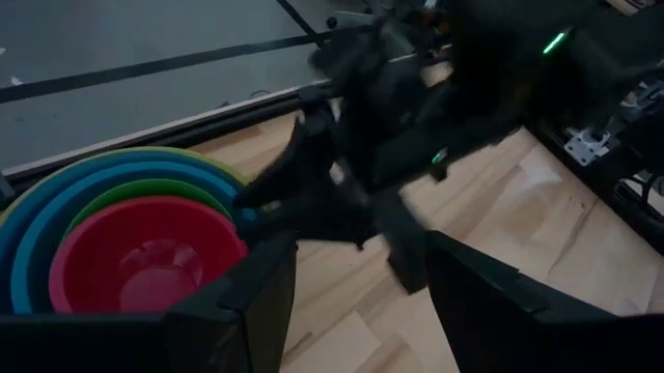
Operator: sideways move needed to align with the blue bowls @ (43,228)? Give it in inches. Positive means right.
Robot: -7.8
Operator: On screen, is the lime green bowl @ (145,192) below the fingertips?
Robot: no
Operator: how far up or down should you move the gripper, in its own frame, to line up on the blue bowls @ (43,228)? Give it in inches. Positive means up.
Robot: -1.6
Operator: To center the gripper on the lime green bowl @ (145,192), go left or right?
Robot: left
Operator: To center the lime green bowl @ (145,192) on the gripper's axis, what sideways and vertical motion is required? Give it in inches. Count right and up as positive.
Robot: -6.2, -1.4
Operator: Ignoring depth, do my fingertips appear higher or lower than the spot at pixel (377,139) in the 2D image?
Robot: lower
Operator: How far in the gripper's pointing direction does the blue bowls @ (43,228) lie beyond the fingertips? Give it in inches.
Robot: 3.7
